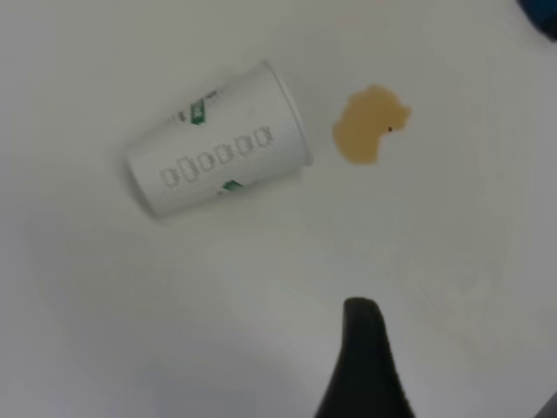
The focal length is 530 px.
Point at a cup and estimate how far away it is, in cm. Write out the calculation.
Pixel: (238, 138)
Endpoints: (132, 176), (296, 109)
Size in pixels = √((296 - 132)² + (176 - 109)²) = 177 px
Real size ≈ 12.3 cm
Depth = focal length · real size / size in pixels = 530 · 12.3 / 177 = 36.8 cm
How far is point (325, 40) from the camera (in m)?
0.484
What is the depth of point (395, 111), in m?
0.472
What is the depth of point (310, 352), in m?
0.409
